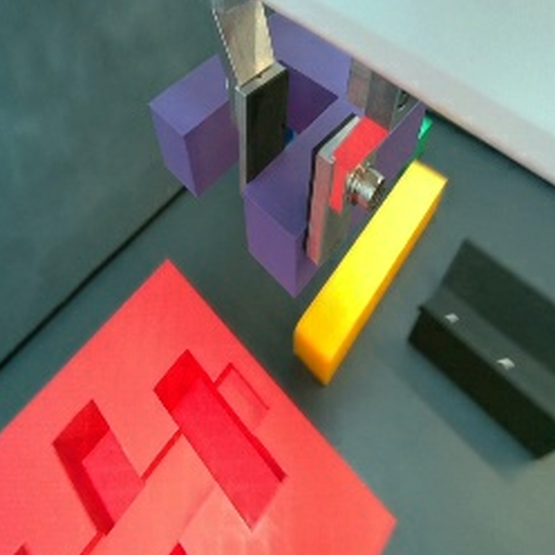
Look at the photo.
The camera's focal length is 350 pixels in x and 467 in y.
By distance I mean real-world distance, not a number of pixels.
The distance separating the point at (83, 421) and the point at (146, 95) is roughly 264 mm.
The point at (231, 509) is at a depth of 222 mm.
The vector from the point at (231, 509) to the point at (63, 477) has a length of 117 mm.
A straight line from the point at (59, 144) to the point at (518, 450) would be 461 mm long.
